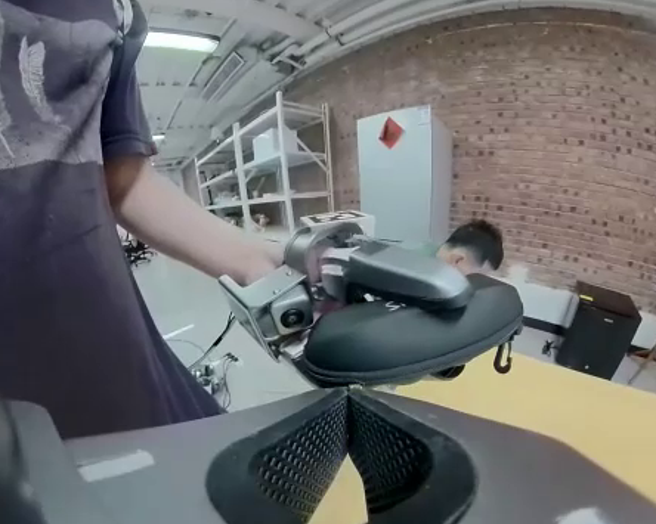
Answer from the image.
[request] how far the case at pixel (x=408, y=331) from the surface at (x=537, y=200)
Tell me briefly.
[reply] Close to 1.80 meters.
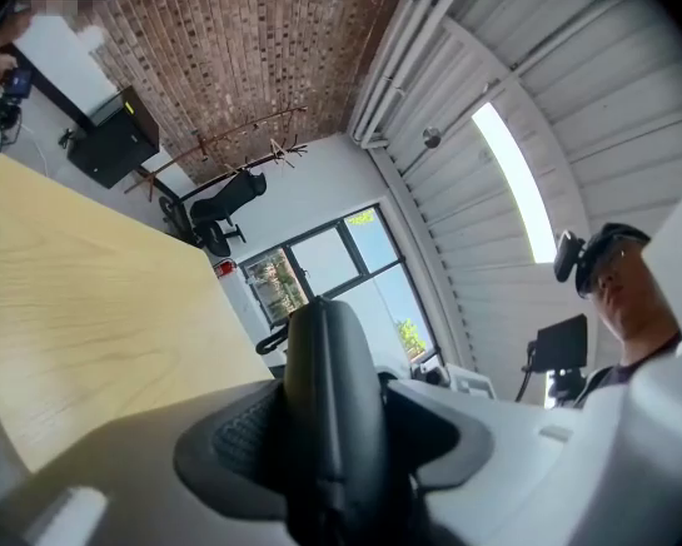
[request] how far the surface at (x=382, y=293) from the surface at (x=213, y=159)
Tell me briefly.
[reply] Close to 2.66 meters.
